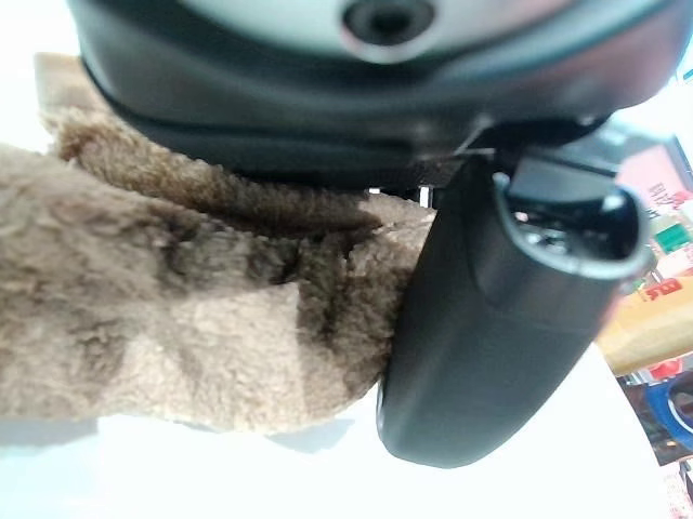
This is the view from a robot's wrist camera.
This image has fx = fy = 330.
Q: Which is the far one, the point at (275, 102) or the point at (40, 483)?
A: point at (40, 483)
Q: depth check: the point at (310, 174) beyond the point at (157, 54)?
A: yes
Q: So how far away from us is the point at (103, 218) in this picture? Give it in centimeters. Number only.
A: 6.9
